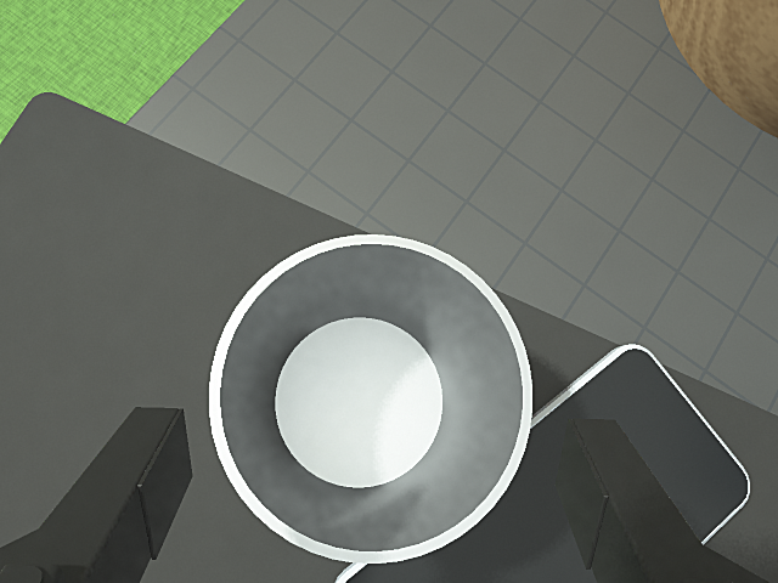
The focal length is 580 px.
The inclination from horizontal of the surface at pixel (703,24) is 81 degrees.
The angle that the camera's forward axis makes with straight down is 14 degrees.
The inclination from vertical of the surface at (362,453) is 90 degrees.
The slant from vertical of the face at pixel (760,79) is 9 degrees.
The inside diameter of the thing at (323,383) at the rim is 77mm.
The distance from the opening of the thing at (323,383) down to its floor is 71mm.
